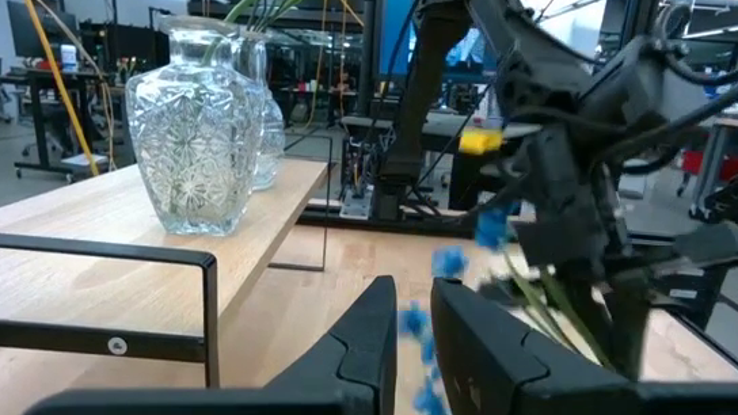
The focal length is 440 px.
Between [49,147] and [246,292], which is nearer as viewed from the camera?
[246,292]

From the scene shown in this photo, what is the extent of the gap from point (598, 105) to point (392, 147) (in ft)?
1.38

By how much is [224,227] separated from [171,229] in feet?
0.11

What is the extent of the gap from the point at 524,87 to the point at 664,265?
172 millimetres

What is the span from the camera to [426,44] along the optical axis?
1.956 ft

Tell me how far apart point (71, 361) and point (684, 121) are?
508 mm

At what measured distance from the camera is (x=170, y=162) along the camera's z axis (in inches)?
9.93

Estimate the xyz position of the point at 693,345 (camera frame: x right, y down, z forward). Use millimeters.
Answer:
(370, 157, 492)

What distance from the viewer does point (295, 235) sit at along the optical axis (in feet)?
2.38

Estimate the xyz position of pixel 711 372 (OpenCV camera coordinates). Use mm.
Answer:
(352, 170, 445)

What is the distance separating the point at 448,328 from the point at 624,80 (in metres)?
0.28

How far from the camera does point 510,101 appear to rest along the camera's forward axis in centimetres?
37.6

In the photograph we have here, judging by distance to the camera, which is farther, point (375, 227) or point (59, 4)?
point (59, 4)

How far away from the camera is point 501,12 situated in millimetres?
436

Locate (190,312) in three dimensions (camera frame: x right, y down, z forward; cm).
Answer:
(-7.7, 4.5, 18.8)

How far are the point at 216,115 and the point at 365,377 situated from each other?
22.0 centimetres

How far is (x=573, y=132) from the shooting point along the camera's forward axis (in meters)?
0.33

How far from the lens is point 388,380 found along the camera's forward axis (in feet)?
0.24

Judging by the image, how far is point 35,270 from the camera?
0.21 m

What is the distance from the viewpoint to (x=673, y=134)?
0.27 metres

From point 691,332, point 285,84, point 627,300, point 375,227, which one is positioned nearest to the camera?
point 627,300

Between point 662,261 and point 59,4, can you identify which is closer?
point 662,261

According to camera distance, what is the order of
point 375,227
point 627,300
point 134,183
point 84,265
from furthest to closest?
1. point 375,227
2. point 134,183
3. point 627,300
4. point 84,265
